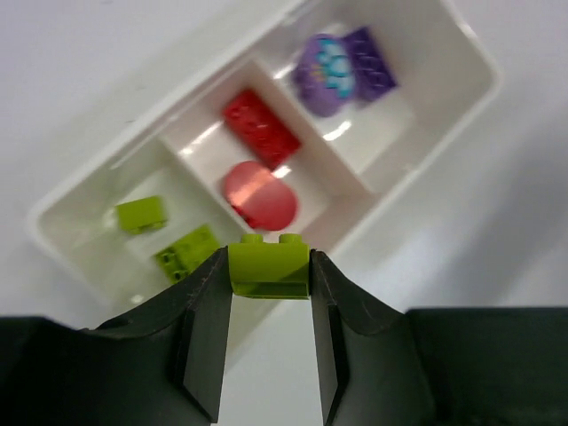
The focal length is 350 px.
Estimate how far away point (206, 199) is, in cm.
28.9
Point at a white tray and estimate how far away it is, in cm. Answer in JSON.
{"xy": [366, 150], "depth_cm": 32.9}
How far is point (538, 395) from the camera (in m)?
0.03
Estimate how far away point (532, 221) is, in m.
0.38
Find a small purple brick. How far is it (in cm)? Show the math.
Pixel: (375, 80)
Edge pixels: (350, 34), (381, 95)
Size in pixels = √((381 - 350)² + (95 - 34)²) = 68 px
True size ≈ 6.1 cm
Distance from the camera = focal length · true size / size in pixels = 350 · 6.1 / 68 = 31.4 cm
